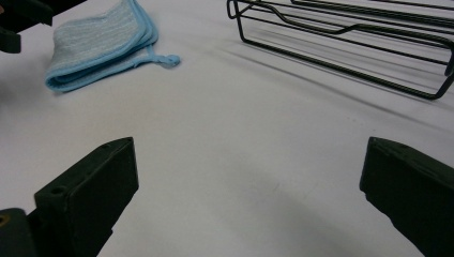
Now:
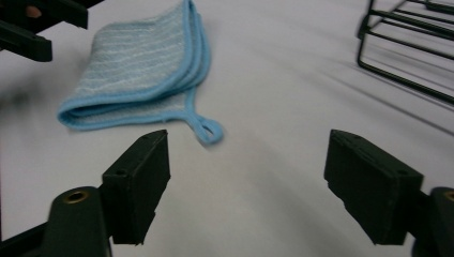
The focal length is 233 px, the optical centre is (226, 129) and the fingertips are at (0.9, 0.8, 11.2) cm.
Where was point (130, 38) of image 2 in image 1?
[87, 28]
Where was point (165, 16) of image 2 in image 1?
[113, 10]
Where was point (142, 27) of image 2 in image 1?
[96, 20]
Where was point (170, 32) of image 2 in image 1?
[122, 16]
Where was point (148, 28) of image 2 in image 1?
[101, 21]
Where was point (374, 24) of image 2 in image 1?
[244, 9]
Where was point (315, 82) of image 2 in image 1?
[213, 55]
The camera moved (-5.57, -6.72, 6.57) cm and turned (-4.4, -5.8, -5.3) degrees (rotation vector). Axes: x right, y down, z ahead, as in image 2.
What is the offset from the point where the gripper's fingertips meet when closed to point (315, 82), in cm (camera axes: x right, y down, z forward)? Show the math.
In image 1: (213, 55)
Lens distortion: small
With the camera's turn undone = (213, 55) rotated by (4.4, 5.8, 5.3) degrees = (244, 35)
Disparity in x = 244 - 315 = -71 px
Pixels from centre = 244 - 226 = 18 px
Depth = (focal length × move right - pixels from centre × move ahead) / disparity = (233 × (-5.57) - 18 × 6.57) / (-71) = (-1297.81 - 118.26) / (-71) = -1416.07 / (-71) = 19.9 cm
Right of the camera = (x - centre x) × depth / focal length = (315 - 226) × 19.9 / 233 = 7.6 cm
Down from the camera = (y - centre y) × depth / focal length = (82 - 129) × 19.9 / 233 = -4.0 cm
From the fingertips = (right, down, depth) - fingertips = (7.6, -4.0, 19.9) - (0.9, 0.8, 11.2) = (6.7, -4.8, 8.7) cm
Between the fingers? no
